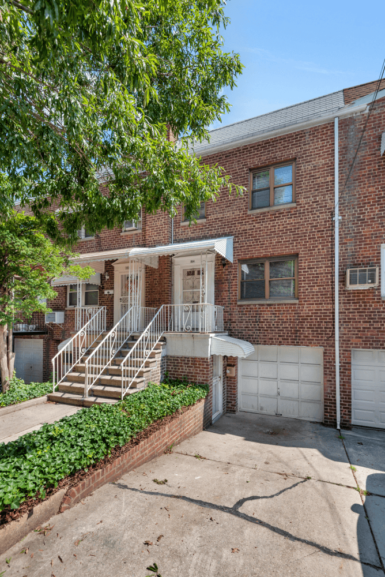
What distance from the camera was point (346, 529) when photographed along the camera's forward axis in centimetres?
397

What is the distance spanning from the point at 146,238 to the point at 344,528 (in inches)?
375

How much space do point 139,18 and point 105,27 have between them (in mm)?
975

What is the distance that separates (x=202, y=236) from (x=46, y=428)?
728 cm

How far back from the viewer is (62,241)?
283 inches

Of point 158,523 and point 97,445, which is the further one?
point 97,445

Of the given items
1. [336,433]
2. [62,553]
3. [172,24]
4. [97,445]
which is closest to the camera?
[62,553]

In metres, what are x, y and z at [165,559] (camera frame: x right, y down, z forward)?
(-0.30, 2.96, 3.27)

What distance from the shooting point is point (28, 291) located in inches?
356

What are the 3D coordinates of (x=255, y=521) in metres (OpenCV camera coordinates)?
(0.85, 3.12, 4.01)

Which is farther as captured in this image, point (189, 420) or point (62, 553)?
point (189, 420)

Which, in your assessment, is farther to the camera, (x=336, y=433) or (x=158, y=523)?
(x=336, y=433)

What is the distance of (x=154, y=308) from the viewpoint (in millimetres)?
9961

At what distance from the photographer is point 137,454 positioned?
16.9ft

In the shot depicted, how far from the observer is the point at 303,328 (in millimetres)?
8617

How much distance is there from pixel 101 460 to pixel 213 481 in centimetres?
189

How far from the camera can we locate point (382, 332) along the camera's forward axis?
25.6ft

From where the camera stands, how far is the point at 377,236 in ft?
26.2

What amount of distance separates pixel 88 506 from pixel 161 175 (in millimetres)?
5382

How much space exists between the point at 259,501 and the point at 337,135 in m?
9.02

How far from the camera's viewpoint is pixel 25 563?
121 inches

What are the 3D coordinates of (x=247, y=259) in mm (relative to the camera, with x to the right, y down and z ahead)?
(1773, -919, 9633)

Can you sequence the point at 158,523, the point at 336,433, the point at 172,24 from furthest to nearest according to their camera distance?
the point at 336,433
the point at 172,24
the point at 158,523
